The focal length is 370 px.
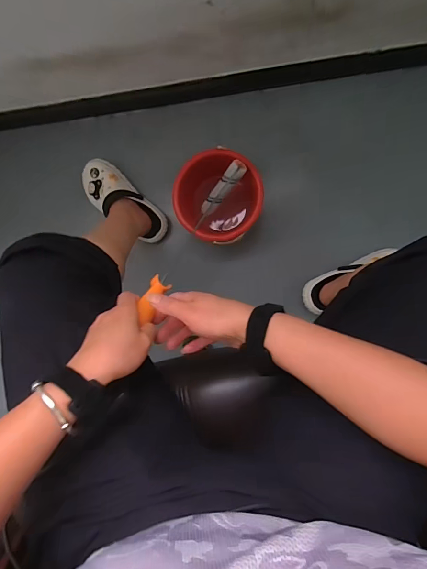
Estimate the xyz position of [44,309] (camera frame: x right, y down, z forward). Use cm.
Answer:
(-22.8, 3.3, 49.5)

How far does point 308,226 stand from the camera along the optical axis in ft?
3.758

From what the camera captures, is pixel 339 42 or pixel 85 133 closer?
pixel 339 42

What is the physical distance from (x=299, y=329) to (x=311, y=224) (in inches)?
33.38

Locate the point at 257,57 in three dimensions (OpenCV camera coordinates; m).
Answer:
(0.091, -0.473, 0.763)

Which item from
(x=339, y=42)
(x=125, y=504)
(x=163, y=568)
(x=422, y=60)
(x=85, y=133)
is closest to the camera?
(x=163, y=568)

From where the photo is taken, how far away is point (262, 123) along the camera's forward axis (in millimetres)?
937

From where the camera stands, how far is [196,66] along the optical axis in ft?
2.605

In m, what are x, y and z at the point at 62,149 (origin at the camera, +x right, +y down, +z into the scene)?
(-0.425, -0.380, 1.036)

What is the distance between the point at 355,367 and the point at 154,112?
2.763ft

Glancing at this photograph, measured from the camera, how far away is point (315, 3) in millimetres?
631

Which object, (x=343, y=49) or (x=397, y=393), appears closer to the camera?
(x=397, y=393)

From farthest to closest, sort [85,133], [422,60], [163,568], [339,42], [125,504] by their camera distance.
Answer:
[85,133] > [422,60] > [339,42] > [125,504] > [163,568]

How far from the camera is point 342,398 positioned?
1.094 ft

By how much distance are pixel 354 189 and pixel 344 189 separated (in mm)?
29

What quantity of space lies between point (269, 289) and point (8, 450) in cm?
85.6

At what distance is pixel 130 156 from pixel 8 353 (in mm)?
683

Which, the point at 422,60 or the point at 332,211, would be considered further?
the point at 332,211

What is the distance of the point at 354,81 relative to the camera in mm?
980

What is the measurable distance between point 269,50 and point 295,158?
0.975ft

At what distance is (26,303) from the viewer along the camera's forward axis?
1.603 ft

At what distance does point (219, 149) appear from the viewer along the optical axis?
761 millimetres

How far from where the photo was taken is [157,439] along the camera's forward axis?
452 millimetres
